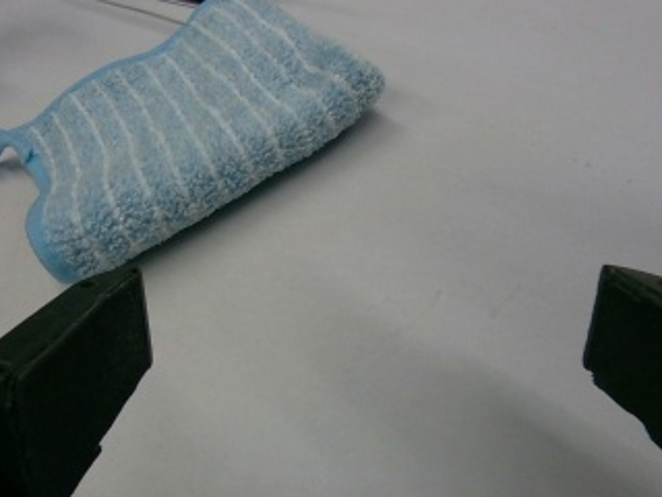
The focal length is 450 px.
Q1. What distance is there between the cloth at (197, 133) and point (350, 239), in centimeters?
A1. 8.4 cm

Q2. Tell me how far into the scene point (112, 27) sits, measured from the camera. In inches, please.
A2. 14.0 in

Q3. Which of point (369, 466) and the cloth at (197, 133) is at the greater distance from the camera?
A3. the cloth at (197, 133)

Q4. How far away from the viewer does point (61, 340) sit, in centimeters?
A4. 6.4 cm

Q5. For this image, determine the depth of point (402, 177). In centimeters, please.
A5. 19.2 cm

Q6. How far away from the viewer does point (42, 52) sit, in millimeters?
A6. 355 mm

